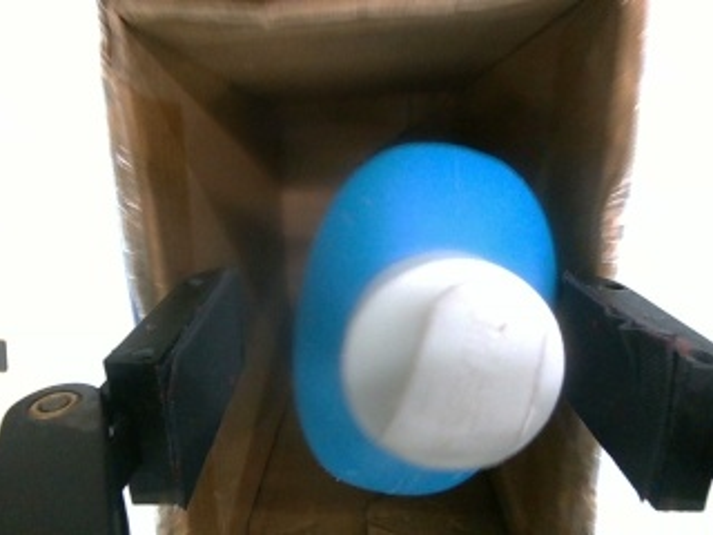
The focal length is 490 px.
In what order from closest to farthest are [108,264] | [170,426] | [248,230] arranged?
[170,426] < [248,230] < [108,264]

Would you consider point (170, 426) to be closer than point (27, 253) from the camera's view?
Yes

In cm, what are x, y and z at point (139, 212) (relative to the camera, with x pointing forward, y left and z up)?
(9.8, 4.4, 1.1)

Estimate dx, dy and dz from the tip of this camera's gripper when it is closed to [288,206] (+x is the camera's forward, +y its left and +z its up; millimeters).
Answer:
(153, 45, 41)

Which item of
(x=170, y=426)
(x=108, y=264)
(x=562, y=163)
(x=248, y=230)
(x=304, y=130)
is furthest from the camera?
(x=108, y=264)

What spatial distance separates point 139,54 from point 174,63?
0.019 metres

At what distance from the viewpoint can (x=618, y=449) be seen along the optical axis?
8.0 centimetres

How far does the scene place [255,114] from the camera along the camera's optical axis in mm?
199

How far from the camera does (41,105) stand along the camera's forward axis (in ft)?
0.875

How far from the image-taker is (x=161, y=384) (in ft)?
0.213

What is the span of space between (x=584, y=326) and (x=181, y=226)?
0.263 feet

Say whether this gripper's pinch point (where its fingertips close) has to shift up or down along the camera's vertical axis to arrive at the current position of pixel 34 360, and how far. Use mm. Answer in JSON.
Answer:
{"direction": "down", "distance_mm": 52}

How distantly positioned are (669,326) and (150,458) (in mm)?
79

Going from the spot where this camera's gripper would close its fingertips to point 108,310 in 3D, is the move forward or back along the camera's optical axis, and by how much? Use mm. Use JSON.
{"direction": "forward", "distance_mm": 176}

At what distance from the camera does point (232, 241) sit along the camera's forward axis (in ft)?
0.524

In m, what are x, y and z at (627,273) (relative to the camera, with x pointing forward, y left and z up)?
(0.272, -0.151, -0.003)

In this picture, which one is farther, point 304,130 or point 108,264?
point 108,264

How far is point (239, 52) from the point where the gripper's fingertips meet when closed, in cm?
7.2

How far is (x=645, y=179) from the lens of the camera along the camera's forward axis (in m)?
0.260

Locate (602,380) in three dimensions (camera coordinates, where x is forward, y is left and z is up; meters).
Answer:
(0.083, -0.042, -0.019)

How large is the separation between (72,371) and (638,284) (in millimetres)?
345

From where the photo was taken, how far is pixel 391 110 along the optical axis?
0.836ft

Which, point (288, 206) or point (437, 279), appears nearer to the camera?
point (437, 279)

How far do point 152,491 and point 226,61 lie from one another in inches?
4.24

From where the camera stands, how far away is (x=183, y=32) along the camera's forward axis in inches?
3.92

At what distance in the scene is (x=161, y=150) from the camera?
10.5 cm

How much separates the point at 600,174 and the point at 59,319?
0.308 meters
